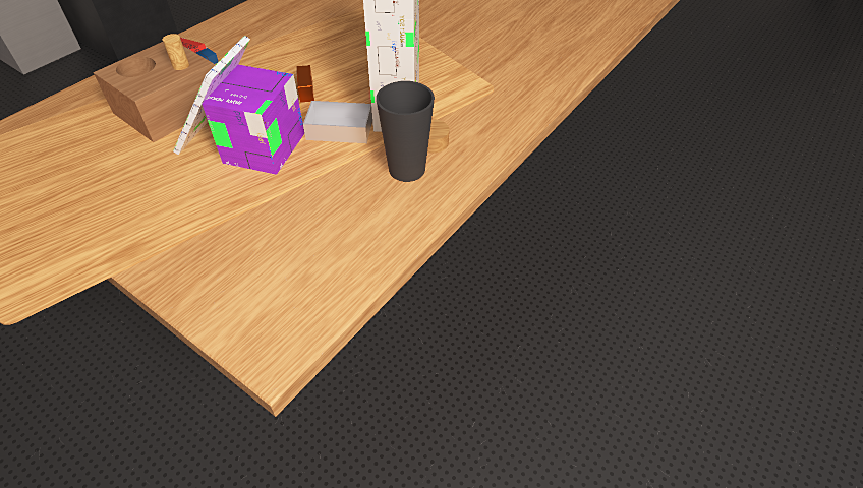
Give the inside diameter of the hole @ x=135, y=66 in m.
0.051
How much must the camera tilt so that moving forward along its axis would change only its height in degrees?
41
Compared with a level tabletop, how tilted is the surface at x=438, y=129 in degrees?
0
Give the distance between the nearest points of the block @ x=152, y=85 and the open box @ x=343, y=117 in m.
0.138
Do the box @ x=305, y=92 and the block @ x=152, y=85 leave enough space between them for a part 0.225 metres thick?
no
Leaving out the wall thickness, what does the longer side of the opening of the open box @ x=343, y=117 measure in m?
0.082
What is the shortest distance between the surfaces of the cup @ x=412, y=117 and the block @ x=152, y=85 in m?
0.274
